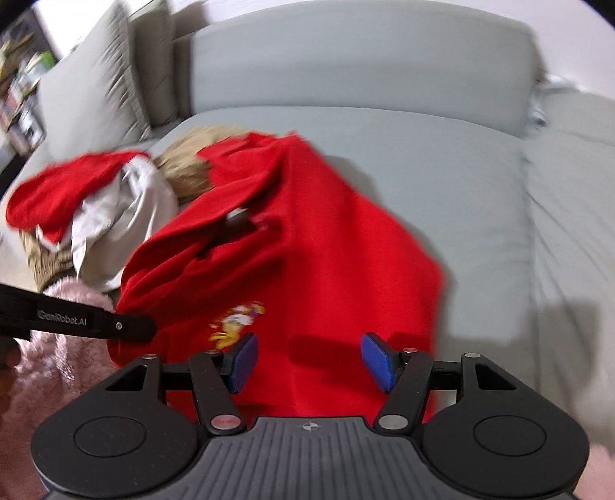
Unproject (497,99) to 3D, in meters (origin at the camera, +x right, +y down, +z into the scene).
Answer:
(0.366, -0.334, 0.403)

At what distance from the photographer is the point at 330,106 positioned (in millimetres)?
572

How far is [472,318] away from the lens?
0.750ft

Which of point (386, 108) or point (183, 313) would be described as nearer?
point (183, 313)

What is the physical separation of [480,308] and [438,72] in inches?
18.97

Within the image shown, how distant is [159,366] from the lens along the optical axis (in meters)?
0.078

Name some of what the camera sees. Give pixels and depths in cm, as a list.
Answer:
- grey sofa [423,162]: 37.3 cm

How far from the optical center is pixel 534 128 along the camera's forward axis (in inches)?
13.90

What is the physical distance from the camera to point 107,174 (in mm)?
325

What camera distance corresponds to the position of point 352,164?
0.390m

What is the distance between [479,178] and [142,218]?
1.509 ft

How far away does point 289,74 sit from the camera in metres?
0.564

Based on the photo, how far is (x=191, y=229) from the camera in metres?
0.252

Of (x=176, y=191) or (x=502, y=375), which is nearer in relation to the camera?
(x=502, y=375)

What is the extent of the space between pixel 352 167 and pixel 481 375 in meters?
0.356

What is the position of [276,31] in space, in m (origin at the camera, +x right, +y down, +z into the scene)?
(-0.085, -0.569, 0.508)

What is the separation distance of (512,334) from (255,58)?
0.765 m

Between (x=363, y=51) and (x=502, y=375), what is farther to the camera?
(x=363, y=51)
